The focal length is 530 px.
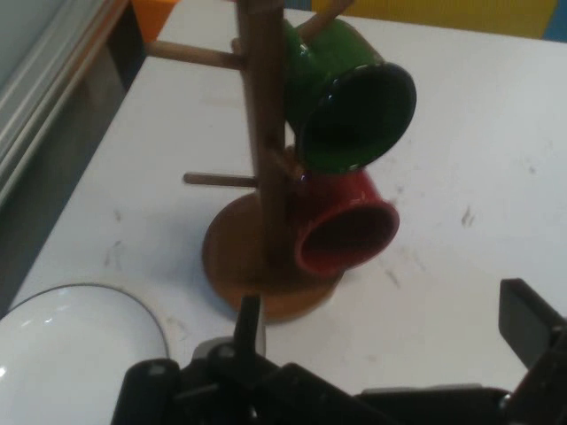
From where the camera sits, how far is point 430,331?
522 mm

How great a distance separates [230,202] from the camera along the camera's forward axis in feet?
1.99

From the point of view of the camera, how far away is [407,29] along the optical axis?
29.53 inches

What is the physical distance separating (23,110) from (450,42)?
567 mm

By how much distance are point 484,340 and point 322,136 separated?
271 mm

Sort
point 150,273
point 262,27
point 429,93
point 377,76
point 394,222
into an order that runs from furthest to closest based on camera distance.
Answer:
1. point 429,93
2. point 150,273
3. point 394,222
4. point 377,76
5. point 262,27

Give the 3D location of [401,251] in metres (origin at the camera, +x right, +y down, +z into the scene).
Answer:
(0.125, 0.043, 0.569)

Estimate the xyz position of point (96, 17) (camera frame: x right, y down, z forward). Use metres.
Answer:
(-0.282, -0.292, 0.811)

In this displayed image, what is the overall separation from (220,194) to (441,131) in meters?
0.28

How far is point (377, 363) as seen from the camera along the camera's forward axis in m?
0.51

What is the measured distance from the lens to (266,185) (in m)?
0.44

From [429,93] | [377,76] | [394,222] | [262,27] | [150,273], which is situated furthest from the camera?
[429,93]

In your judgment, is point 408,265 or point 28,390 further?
point 408,265

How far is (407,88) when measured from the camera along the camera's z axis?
0.37 meters

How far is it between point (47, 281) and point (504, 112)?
0.56m

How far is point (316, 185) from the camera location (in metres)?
0.46

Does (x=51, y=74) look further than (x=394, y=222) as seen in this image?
Yes

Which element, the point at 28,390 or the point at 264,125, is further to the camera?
the point at 28,390

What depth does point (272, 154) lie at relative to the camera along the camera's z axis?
405mm

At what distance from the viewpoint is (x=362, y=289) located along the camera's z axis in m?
0.55

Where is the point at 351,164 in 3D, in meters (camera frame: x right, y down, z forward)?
(0.050, -0.035, 0.398)

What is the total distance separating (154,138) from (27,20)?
0.956ft

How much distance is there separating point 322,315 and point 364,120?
0.22m
